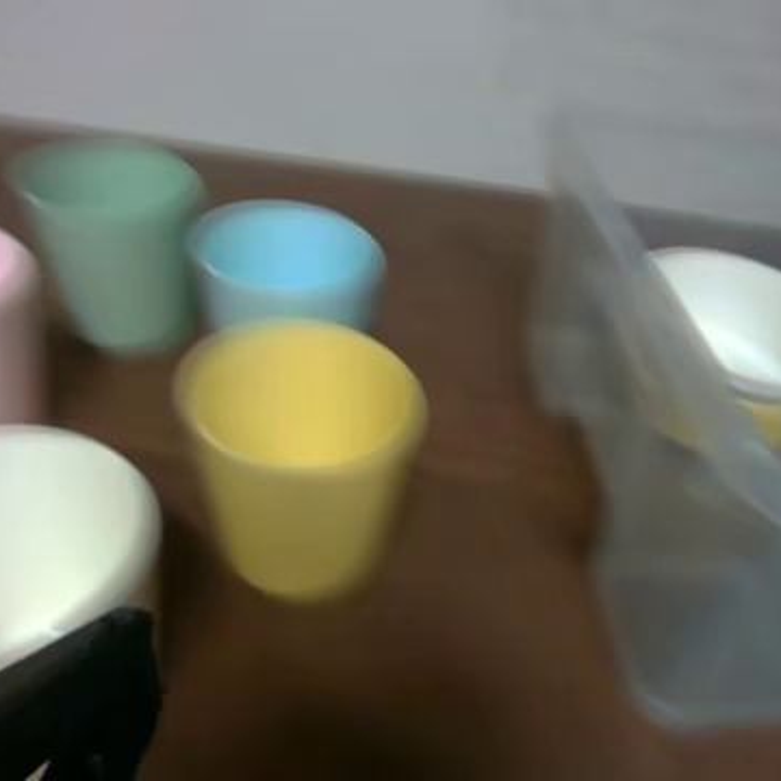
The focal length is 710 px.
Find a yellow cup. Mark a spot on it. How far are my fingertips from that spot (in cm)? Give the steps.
Where the fingertips would meet: pixel (473, 641), depth ≈ 9.5 cm
Yellow cup: pixel (298, 398), depth ≈ 27.6 cm
Ahead = object depth - fingertip depth = 27.6 - 9.5 = 18.1 cm
Right of the fingertips ≈ -7.0 cm
Down from the fingertips ≈ -3.1 cm
Total distance = √(ahead² + right² + down²) = √(18.1² + (-7.0)² + (-3.1)²) = 19.7 cm
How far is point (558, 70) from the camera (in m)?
0.529
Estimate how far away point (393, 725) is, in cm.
23.6
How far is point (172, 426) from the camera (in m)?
0.326
